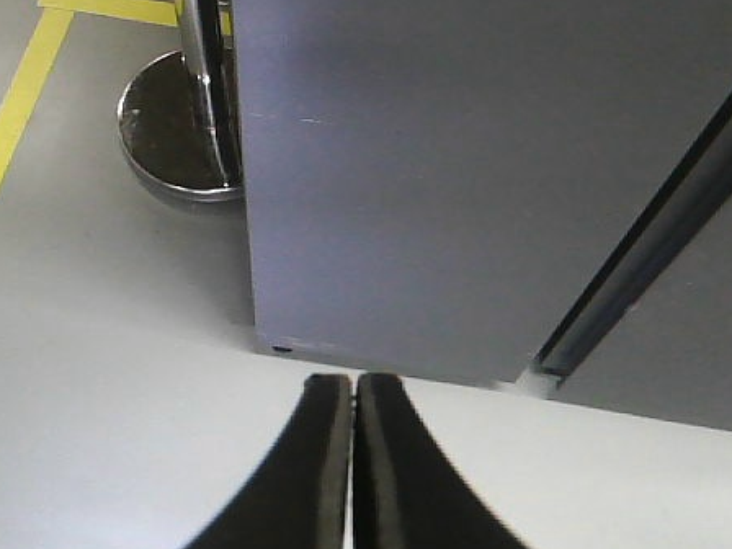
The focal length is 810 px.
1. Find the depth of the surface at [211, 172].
It's roughly 1.30m from the lens.
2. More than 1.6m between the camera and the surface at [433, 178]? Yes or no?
no
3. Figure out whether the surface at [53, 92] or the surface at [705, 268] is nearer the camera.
The surface at [705, 268], I think.
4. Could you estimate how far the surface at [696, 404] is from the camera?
It's 1.10m away.
